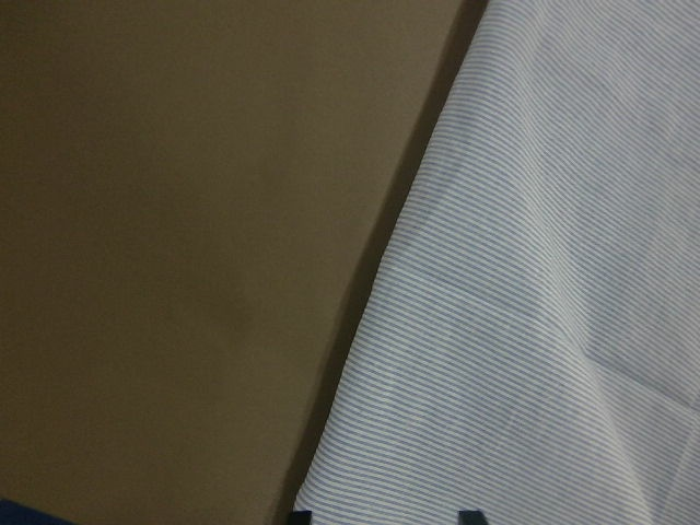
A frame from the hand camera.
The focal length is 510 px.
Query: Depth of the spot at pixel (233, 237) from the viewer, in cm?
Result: 21.0 cm
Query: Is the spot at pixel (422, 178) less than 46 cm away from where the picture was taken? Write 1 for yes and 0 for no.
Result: 1
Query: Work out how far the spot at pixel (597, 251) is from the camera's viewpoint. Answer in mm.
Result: 264 mm
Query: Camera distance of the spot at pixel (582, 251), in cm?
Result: 26.1 cm
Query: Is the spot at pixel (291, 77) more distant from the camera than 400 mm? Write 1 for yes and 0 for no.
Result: 0
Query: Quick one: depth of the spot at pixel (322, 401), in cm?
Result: 22.6 cm
